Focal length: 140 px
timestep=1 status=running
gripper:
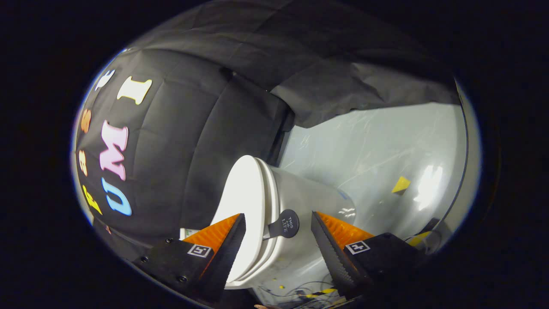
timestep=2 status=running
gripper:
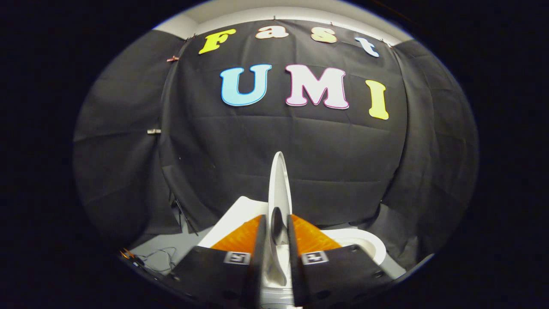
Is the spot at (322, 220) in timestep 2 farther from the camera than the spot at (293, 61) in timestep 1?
Yes
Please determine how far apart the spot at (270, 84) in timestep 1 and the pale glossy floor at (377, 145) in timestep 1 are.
65.1 centimetres
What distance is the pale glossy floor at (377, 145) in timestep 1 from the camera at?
38.5 centimetres
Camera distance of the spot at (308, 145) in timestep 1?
68.8 centimetres
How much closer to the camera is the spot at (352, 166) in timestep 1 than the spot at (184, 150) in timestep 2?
29.8 centimetres
